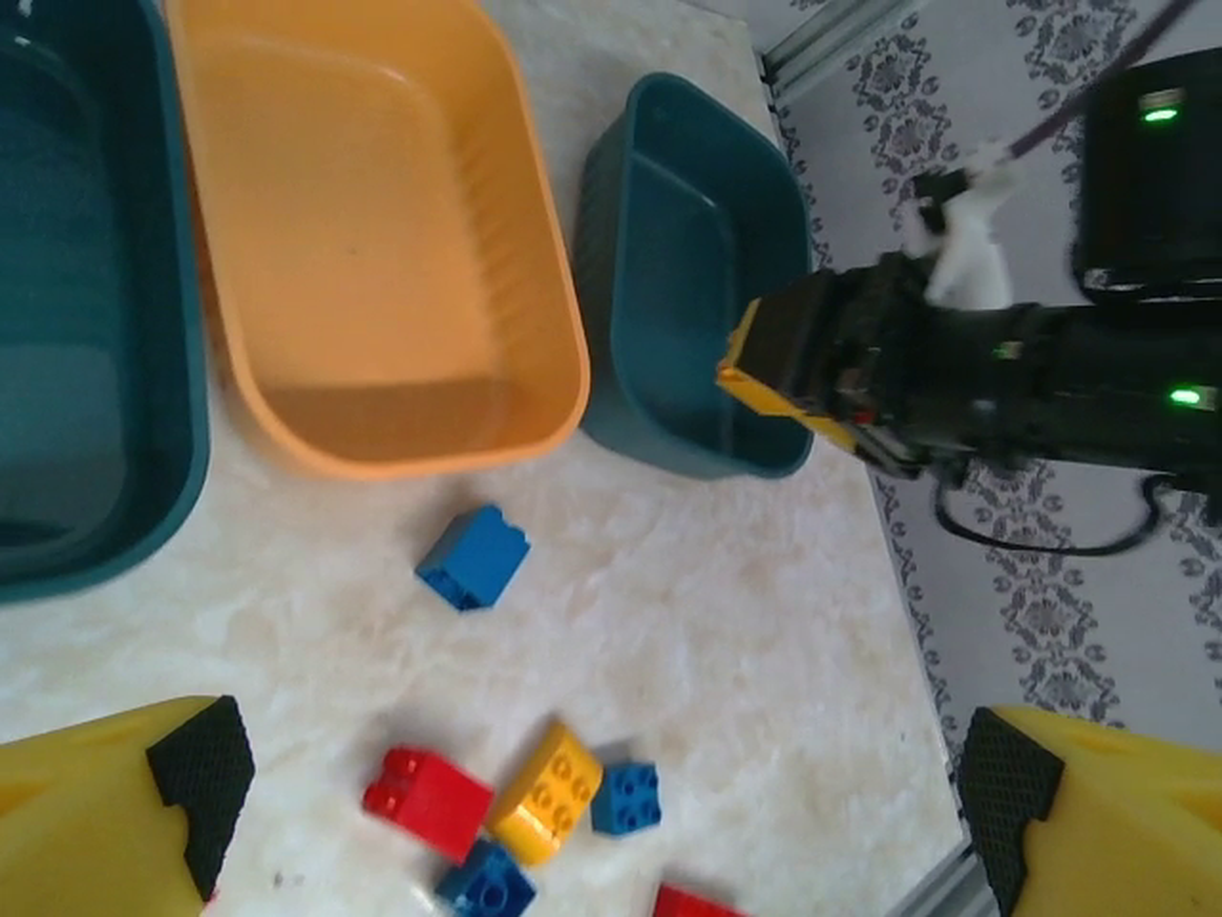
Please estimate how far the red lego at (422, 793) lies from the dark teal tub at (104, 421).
0.195 metres
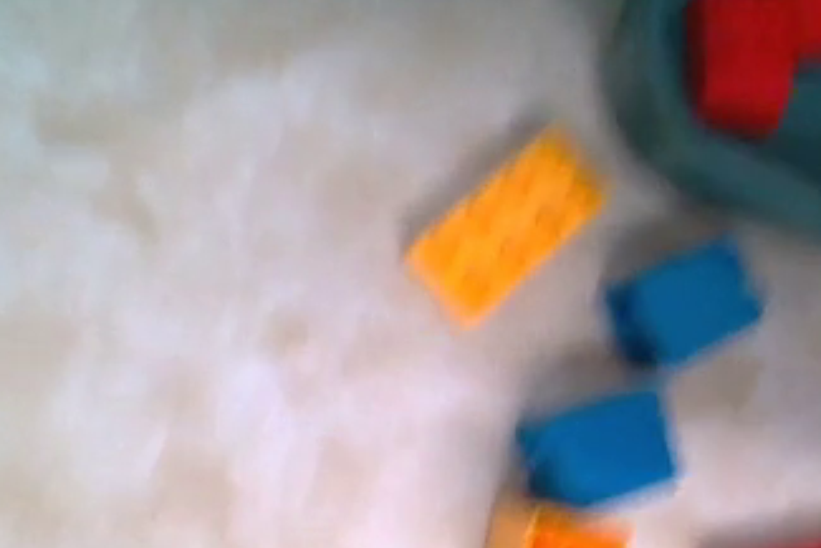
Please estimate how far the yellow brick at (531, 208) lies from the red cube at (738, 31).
0.098 metres
